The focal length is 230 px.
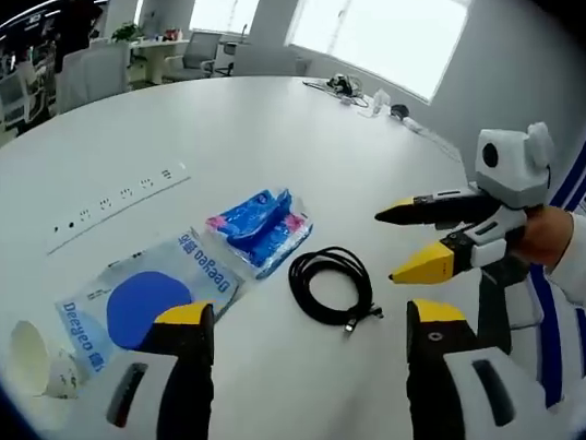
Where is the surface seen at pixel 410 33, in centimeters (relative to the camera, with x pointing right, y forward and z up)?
(104.8, 136.7, 169.7)

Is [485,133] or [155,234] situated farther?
[155,234]

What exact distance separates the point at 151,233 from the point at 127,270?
73 millimetres

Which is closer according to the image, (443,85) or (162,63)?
(443,85)

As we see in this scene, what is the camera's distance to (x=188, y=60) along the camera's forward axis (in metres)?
2.076

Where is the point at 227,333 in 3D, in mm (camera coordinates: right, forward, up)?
(-71, 216, -121)

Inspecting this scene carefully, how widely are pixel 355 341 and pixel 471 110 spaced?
2141 millimetres

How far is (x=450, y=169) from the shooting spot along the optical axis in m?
0.826

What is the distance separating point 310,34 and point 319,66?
0.434m

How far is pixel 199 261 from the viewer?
0.247 metres

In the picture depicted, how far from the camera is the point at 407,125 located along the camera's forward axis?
1.150 meters

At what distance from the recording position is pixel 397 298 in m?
0.299

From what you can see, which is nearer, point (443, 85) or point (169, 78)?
point (443, 85)

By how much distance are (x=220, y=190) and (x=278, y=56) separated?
1.390 metres

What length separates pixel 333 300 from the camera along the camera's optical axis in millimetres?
277

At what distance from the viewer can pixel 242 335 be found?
0.220m

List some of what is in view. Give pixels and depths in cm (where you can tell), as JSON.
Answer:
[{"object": "blue tissue pack", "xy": [262, 230], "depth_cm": 30.5}, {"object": "coiled black cable", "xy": [331, 285]}, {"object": "crumpled white cup", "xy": [38, 358]}, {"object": "white power strip", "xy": [118, 192], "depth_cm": 29.5}, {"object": "white round table", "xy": [238, 129], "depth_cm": 53.5}]

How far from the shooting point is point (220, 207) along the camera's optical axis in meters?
0.340
